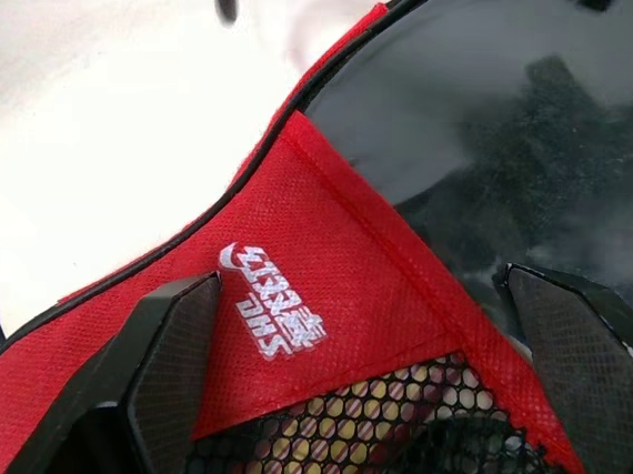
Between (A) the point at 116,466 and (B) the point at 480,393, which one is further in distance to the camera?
(B) the point at 480,393

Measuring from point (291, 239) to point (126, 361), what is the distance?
0.049m

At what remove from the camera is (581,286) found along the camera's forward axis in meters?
0.077

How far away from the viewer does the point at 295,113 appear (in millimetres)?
123

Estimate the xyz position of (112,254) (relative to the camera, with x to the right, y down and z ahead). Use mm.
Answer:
(-62, 5, 132)

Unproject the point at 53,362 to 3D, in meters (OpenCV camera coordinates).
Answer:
(-0.063, 0.030, 0.104)

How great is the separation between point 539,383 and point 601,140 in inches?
2.36

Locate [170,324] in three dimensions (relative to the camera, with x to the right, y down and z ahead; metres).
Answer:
(-0.024, 0.015, 0.073)

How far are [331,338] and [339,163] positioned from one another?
0.043 metres

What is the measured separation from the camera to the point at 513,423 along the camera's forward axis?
0.284 feet

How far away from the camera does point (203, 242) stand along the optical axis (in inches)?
4.45

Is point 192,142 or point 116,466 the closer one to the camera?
point 116,466

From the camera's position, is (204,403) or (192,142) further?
(192,142)

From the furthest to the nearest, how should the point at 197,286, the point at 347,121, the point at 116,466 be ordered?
the point at 347,121 → the point at 197,286 → the point at 116,466

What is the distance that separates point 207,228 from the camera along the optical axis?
116 mm

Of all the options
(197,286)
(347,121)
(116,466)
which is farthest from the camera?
(347,121)

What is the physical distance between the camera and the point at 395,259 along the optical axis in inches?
3.91

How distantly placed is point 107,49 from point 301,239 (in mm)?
134

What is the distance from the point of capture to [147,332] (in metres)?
0.069

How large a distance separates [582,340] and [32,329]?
0.131 meters

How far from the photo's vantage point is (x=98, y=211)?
14.2 cm

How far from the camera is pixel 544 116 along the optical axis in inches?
4.25

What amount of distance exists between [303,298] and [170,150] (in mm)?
75
